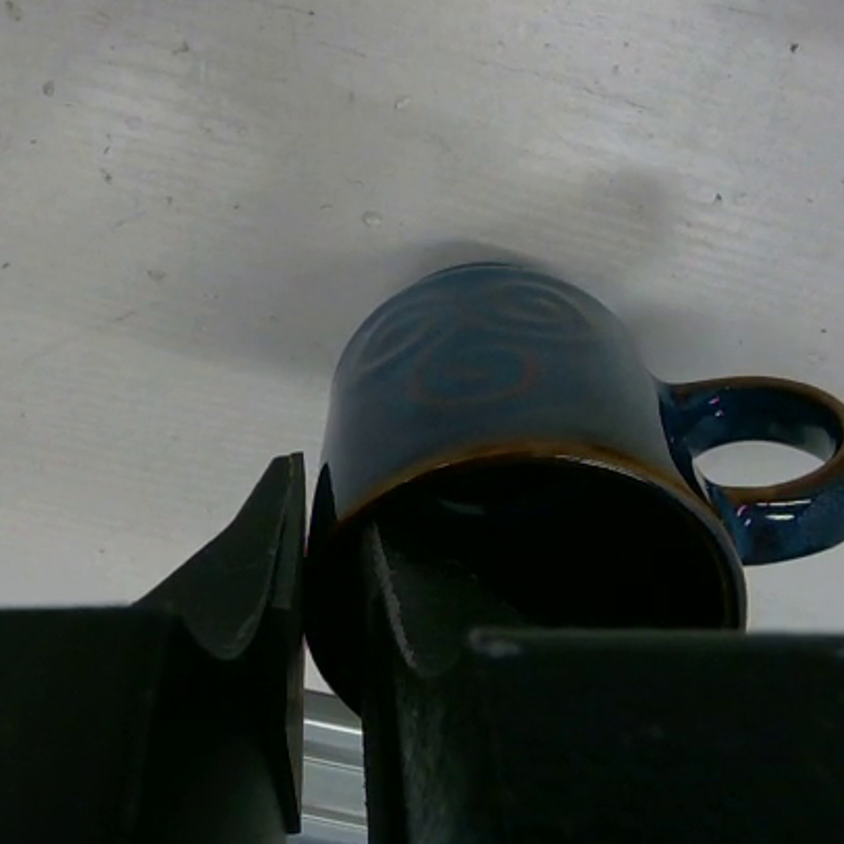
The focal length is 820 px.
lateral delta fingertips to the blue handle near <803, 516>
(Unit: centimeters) right by 7.0 cm
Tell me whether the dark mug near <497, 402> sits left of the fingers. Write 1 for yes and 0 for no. 0
